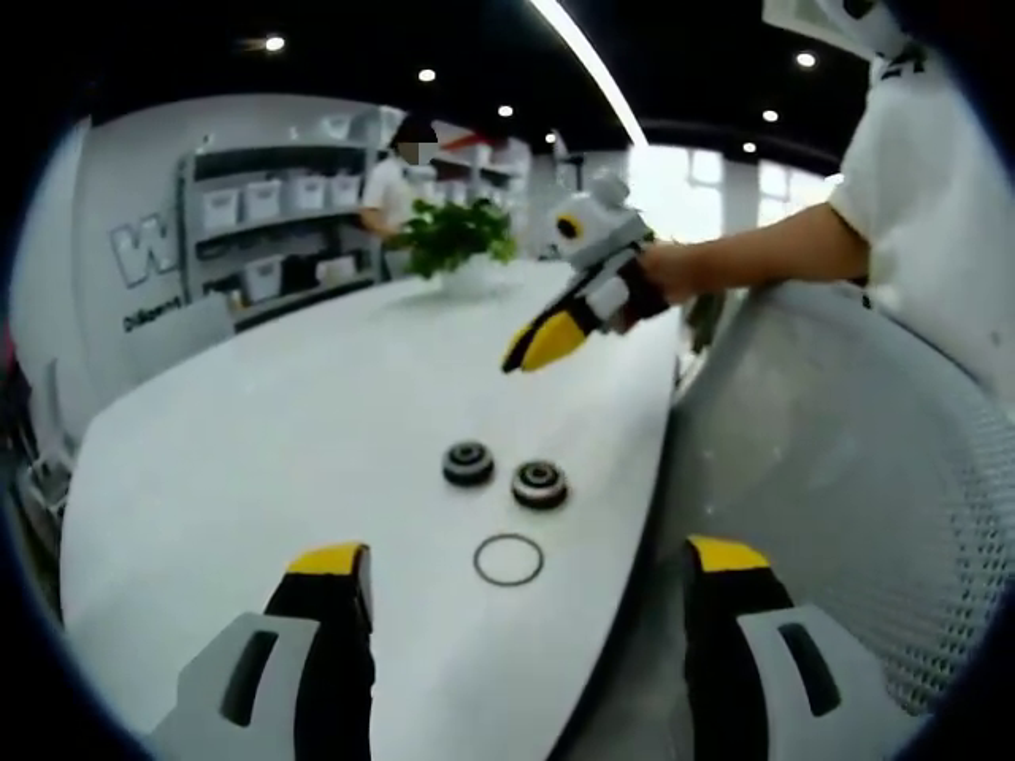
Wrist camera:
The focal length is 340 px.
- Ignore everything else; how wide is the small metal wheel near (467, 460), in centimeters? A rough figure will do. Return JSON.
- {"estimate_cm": 4}
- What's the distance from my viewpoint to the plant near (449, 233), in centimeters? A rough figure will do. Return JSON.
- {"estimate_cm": 82}
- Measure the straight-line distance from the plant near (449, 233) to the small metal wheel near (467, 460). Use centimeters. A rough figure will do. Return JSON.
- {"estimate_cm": 74}
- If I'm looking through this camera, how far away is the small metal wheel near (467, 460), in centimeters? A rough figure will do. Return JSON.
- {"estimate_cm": 26}
